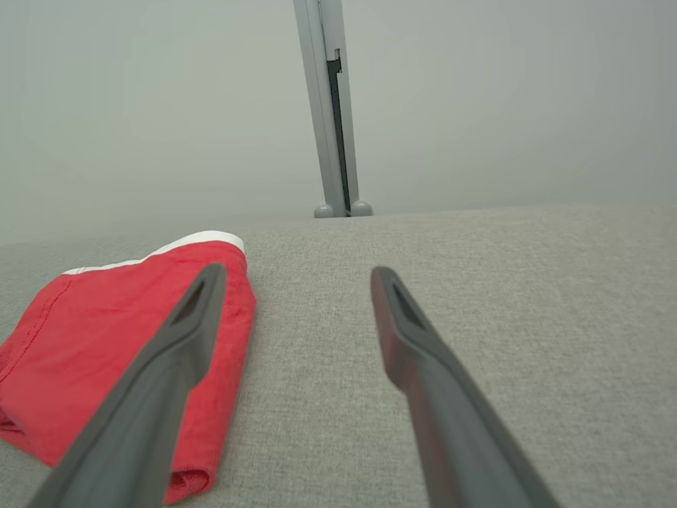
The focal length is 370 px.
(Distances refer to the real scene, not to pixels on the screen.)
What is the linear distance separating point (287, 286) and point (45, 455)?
182 mm

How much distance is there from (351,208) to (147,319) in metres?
0.520

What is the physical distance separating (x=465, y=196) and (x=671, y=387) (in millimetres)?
502

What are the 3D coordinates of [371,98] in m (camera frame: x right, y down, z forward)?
(0.051, -0.246, 0.590)

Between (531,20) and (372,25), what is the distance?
0.695 feet

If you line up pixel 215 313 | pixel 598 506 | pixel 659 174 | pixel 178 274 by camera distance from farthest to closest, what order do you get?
pixel 659 174 → pixel 178 274 → pixel 598 506 → pixel 215 313

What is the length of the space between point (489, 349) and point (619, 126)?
541 mm

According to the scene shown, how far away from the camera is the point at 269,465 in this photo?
17.5 cm

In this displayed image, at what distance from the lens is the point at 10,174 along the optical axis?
0.744 metres

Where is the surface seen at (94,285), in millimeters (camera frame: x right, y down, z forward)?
(-178, 23, 251)

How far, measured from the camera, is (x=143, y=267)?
26.0 cm

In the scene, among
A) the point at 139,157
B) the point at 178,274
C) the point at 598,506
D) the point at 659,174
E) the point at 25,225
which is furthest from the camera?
the point at 25,225

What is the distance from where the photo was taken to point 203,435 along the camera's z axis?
0.545ft

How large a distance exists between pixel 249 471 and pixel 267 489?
0.041 feet

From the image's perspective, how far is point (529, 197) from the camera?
651 mm

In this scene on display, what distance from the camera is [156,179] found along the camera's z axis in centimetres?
70.9

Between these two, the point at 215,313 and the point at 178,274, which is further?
the point at 178,274

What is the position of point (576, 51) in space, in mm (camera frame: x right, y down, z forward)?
(326, -278, 528)

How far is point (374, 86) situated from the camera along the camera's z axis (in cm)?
57.9

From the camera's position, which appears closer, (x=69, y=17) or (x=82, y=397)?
(x=82, y=397)

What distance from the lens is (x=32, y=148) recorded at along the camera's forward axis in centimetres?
70.1

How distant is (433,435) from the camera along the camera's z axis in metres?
0.068

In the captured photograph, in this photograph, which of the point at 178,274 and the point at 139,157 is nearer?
the point at 178,274
